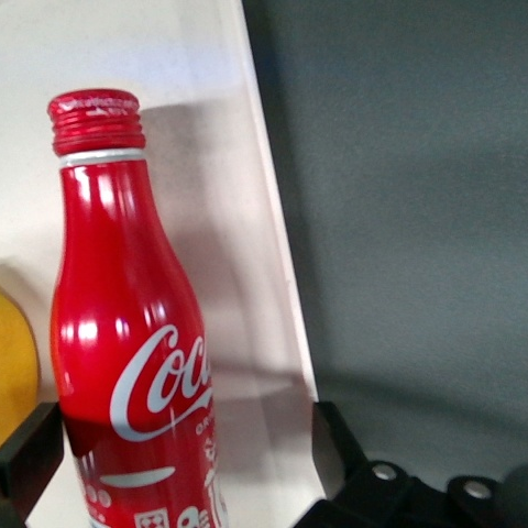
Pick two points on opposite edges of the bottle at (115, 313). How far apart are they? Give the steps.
Physical size ≈ 4.5 cm
Opposite edges: (51, 321), (197, 303)
Size in pixels = √((197 − 51)² + (321 − 303)²) = 147 px
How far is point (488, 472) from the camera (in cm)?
15.4
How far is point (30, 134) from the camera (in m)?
0.172
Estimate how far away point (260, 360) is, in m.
0.165
